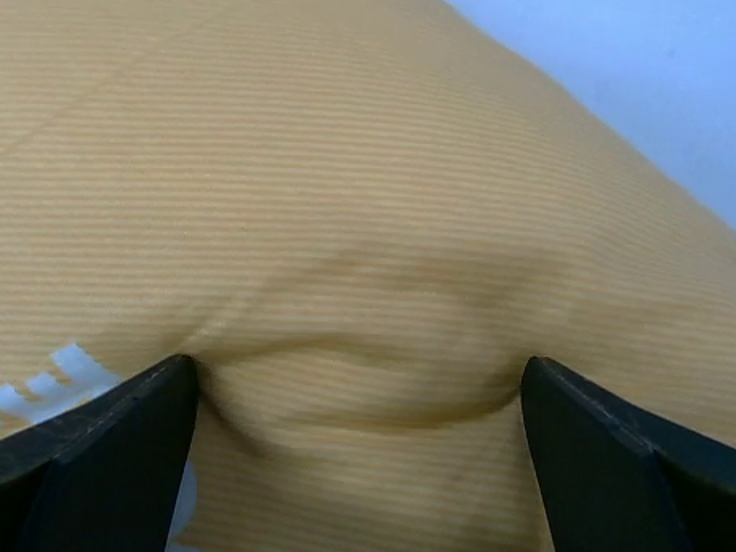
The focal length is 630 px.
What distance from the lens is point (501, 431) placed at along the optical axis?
14.4 centimetres

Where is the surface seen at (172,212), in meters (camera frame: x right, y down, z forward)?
(-0.045, -0.015, 0.144)

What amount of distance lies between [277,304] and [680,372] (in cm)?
9.0

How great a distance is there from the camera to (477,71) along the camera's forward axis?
17.1cm

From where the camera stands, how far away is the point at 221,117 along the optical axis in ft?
0.503

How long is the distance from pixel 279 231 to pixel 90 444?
6.4 cm

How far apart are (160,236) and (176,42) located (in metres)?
0.056

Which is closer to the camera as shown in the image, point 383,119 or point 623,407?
point 623,407

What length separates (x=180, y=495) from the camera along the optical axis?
14.0 cm

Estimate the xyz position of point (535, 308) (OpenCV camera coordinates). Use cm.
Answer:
(3.8, 0.7, 14.3)

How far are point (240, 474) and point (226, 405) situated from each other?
16 millimetres

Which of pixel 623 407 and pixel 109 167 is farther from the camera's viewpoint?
pixel 109 167

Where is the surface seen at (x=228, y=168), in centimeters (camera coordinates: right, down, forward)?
(-3.3, -2.5, 14.7)

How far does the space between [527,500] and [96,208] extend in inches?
4.65

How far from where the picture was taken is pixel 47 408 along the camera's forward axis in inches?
5.45

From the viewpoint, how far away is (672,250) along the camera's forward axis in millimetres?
152

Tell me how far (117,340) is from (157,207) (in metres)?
0.031

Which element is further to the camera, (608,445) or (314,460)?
(314,460)

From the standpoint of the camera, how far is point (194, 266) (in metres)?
0.141

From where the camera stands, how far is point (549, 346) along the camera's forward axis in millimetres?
143

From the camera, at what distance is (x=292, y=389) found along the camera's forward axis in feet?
0.460
